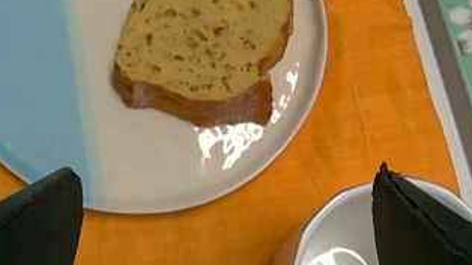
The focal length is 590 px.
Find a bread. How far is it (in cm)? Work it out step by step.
Location: (206, 33)
Opposite edges: (135, 0), (288, 37)
Size in the image = √((288 - 135)² + (37 - 0)²) = 157 px
Physical size ≈ 8.5 cm
Depth = focal length × physical size / size in the image = 590 × 8.5 / 157 = 31.9 cm
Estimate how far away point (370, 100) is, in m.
0.343
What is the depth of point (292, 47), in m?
0.343
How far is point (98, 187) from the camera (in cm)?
30.9
